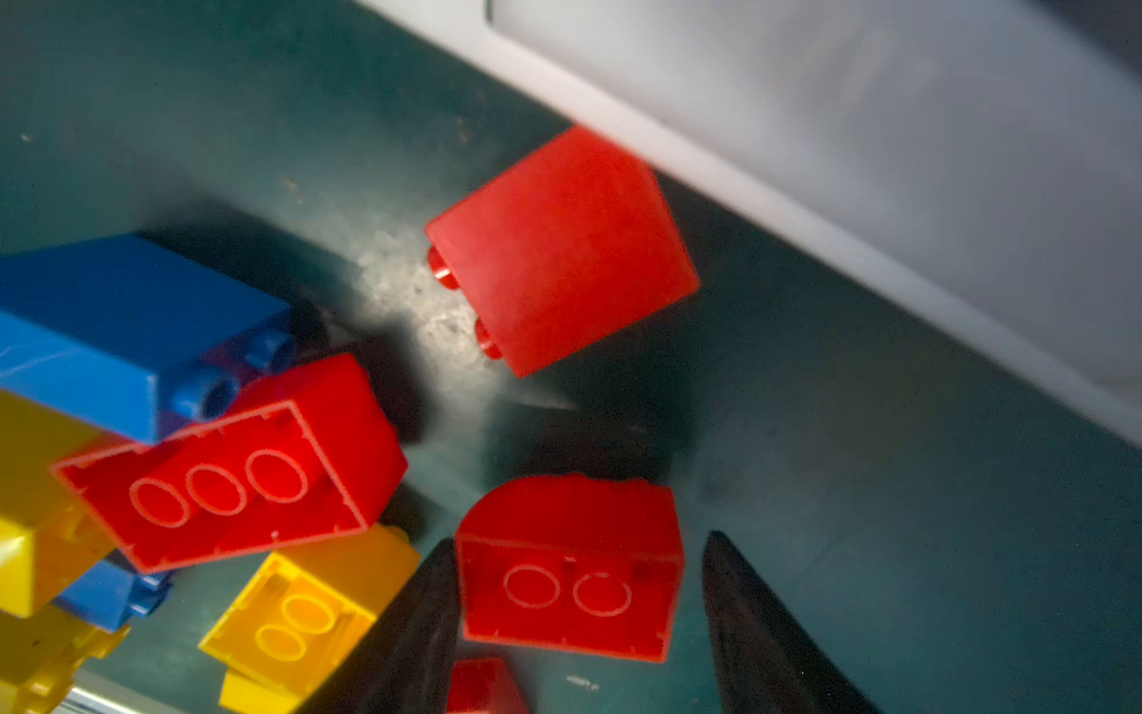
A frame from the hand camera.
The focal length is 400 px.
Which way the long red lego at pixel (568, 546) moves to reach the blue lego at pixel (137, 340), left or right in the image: left.
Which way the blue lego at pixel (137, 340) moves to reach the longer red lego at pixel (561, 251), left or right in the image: right.
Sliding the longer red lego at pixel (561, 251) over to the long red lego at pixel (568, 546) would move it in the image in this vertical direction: down.
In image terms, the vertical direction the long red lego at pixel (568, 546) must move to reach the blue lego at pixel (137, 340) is up.
